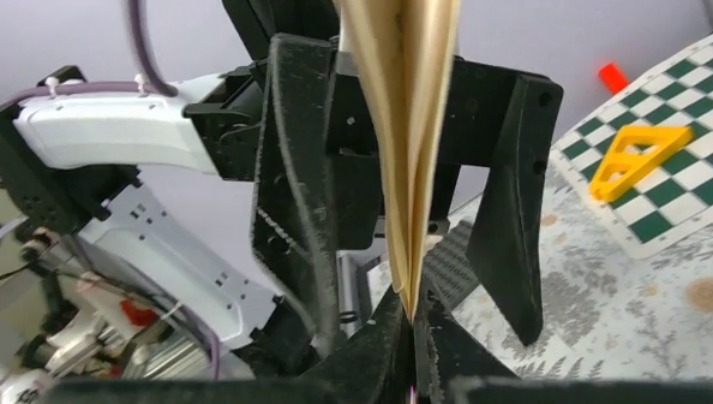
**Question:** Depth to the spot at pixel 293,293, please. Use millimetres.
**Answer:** 220 mm

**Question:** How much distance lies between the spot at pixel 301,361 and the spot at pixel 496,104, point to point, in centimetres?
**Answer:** 44.0 cm

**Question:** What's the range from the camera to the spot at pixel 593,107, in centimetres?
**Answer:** 83.5 cm

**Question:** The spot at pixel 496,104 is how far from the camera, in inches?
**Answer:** 9.6 in

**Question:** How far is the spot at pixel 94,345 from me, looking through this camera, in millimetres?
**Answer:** 1424 mm

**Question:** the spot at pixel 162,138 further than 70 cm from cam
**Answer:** no

